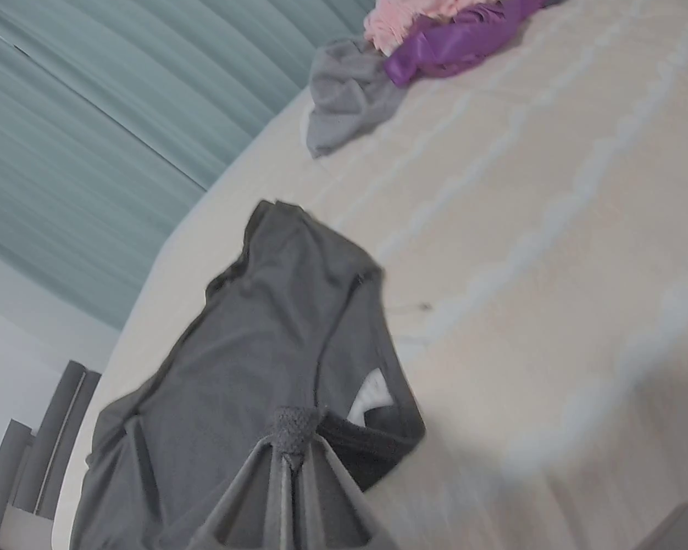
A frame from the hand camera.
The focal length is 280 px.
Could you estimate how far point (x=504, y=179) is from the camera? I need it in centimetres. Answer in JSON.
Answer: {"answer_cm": 17}
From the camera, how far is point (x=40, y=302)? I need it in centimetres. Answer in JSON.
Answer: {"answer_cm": 146}
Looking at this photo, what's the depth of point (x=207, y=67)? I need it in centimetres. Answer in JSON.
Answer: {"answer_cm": 115}
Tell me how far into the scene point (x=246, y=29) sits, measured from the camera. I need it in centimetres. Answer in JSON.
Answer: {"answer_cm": 109}
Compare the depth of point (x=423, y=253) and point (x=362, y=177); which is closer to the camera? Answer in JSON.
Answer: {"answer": "point (x=423, y=253)"}
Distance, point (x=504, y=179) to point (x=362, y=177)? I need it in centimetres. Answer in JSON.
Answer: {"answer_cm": 15}
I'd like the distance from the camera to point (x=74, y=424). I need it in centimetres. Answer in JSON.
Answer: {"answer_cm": 130}
